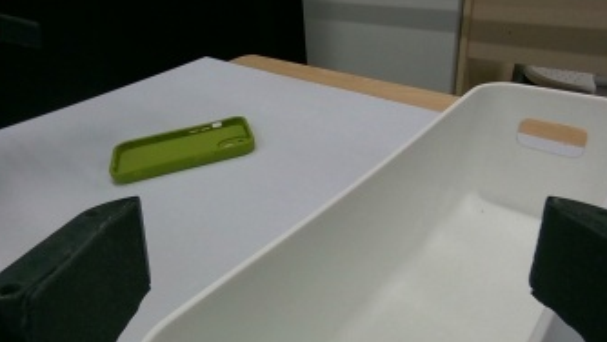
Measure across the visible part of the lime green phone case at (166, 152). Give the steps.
Physical size ≈ 15.2 cm
Edges: (110, 165), (252, 133)
Apparent size = √((252 - 110)² + (165 - 133)²) = 146 px
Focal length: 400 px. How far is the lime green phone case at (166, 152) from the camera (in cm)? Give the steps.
Distance from the camera = focal length × physical size / apparent size = 400 × 15.2 / 146 = 41.6 cm
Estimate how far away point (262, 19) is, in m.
1.50
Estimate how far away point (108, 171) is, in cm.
42.1
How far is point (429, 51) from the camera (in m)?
1.51
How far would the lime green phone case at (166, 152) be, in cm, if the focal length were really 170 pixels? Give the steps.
Distance from the camera = focal length × physical size / apparent size = 170 × 15.2 / 146 = 17.7 cm
